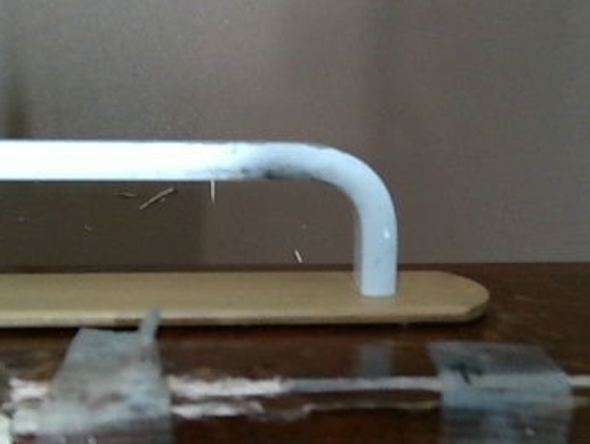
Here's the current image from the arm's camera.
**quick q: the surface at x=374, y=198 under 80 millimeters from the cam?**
no

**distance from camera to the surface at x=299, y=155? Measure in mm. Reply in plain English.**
From the lens, the surface at x=299, y=155 is about 122 millimeters away.

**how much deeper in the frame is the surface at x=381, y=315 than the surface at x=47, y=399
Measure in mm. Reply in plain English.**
Compared with the surface at x=47, y=399, the surface at x=381, y=315 is farther from the lens by 23 millimeters.

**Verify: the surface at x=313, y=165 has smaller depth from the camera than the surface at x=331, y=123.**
yes

